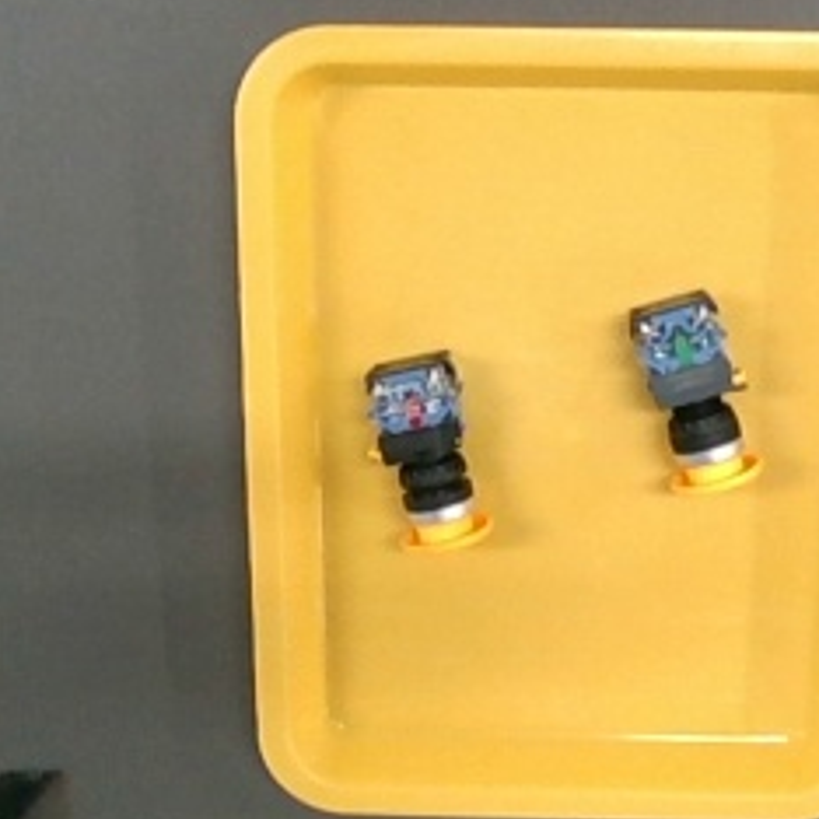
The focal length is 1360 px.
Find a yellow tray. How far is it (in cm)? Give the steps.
Location: (649, 652)
Edge pixels: (568, 818), (582, 34)
Apparent size = sqrt((582 - 568)**2 + (818 - 34)**2) = 784 px
Actual size ~ 33.3 cm
Distance from the camera = focal length * actual size / apparent size = 1360 * 33.3 / 784 = 57.8 cm
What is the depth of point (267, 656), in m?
0.580
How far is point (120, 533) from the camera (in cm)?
59.2
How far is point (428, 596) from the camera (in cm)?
59.3
